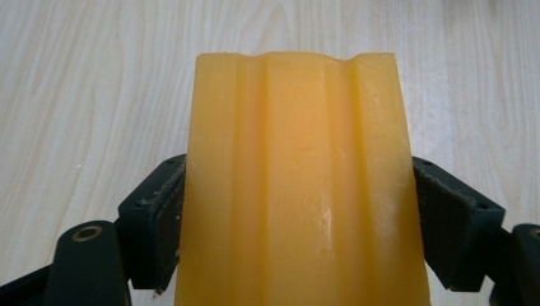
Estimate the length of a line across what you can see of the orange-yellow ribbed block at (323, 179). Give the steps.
Physical span ≈ 6.6 cm
Edges: (186, 179), (413, 179)
Span in the image = 413 - 186 = 227 px
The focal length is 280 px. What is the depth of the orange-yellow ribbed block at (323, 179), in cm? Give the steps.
Distance from the camera = focal length · physical span / span in the image = 280 · 6.6 / 227 = 8.1 cm
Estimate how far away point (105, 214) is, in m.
0.190
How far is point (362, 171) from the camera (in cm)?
8.0
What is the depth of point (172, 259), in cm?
7.5
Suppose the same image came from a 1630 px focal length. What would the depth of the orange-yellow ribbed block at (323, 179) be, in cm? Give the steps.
Distance from the camera = focal length · physical span / span in the image = 1630 · 6.6 / 227 = 47.4 cm
